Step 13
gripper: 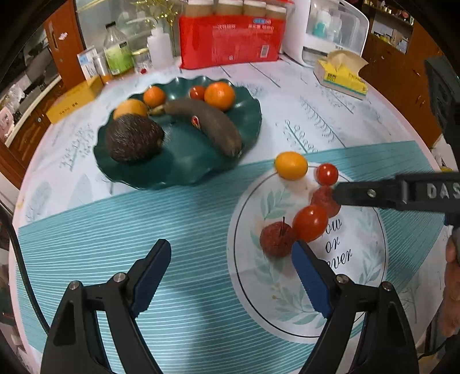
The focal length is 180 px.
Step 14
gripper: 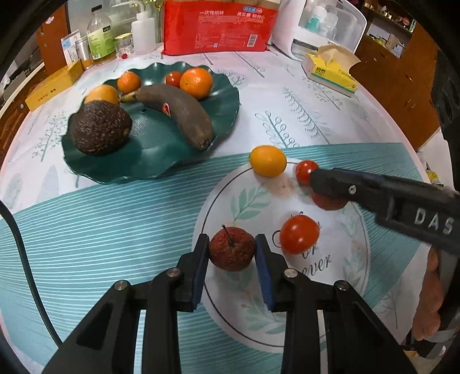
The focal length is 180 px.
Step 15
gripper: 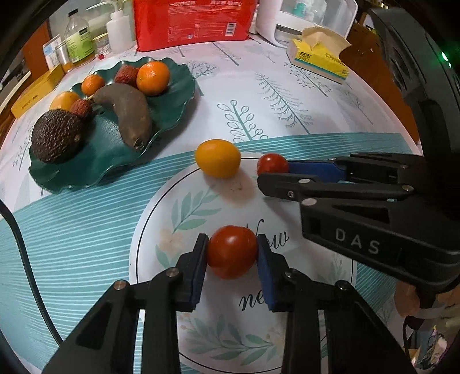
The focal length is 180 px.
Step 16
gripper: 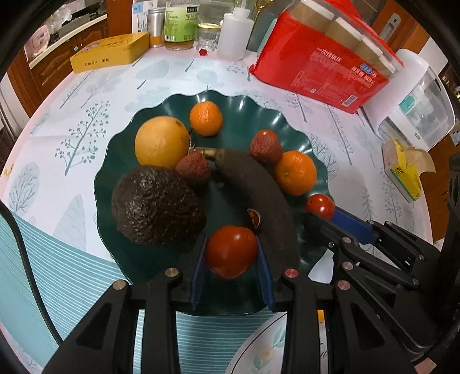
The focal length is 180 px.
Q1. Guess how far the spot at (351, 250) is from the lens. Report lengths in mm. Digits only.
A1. 84

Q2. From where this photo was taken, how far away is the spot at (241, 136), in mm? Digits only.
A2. 204

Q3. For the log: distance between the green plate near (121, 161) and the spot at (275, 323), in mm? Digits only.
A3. 218

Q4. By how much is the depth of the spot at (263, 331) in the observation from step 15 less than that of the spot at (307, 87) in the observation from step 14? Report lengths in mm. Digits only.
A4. 193

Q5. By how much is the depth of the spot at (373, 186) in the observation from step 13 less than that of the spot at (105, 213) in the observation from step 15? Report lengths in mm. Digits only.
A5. 33

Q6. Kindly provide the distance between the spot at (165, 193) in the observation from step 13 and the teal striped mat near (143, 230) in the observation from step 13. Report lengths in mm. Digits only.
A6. 45

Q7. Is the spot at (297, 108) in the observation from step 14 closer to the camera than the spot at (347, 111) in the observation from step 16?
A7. Yes.

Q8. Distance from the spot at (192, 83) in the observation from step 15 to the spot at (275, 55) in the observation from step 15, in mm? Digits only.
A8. 282

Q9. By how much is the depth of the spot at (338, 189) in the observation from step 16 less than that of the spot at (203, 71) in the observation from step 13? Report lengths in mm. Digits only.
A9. 126

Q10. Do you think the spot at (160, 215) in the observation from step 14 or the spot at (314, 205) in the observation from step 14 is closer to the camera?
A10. spot at (160, 215) in the observation from step 14

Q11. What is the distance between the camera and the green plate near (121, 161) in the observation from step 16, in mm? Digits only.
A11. 146

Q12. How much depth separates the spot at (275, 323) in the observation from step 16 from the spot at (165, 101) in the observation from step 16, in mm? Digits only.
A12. 42

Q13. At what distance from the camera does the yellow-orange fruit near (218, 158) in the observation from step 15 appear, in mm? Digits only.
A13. 129

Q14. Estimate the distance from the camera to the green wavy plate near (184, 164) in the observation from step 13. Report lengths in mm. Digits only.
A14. 192

